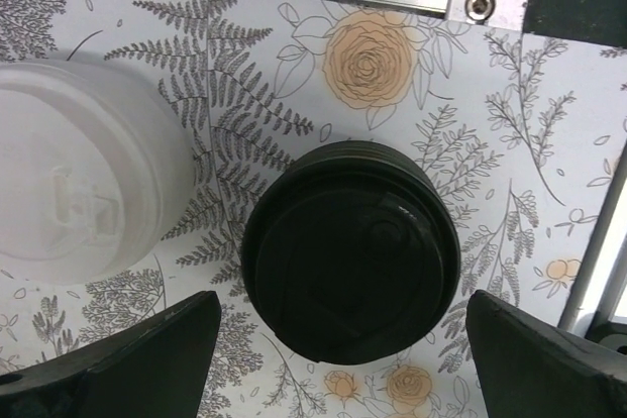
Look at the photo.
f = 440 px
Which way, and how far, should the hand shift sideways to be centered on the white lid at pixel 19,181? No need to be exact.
Maybe 12 cm to the left.
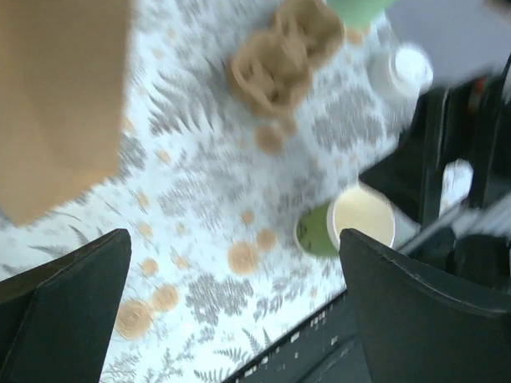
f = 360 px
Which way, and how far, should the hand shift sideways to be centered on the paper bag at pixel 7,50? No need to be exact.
Maybe 10 cm to the left.
